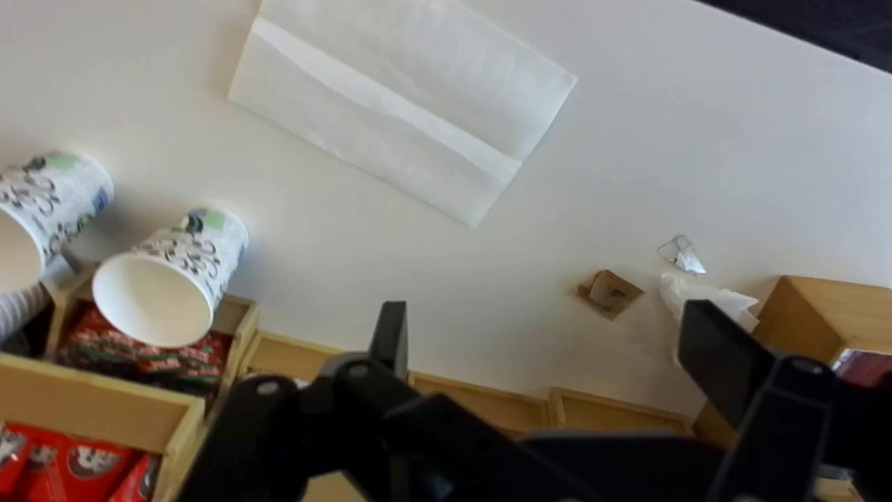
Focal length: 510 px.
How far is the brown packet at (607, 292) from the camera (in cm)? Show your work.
Real span: about 4.0 cm
Edge pixels: (595, 309), (619, 277)
Span in the image = sqrt((619 - 595)^2 + (309 - 277)^2) = 40 px
Distance from the camera = focal length * real span / span in the image = 510 * 4.0 / 40 = 51.0 cm
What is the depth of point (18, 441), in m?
0.373
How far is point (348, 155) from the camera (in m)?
0.436
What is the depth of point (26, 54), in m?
0.408
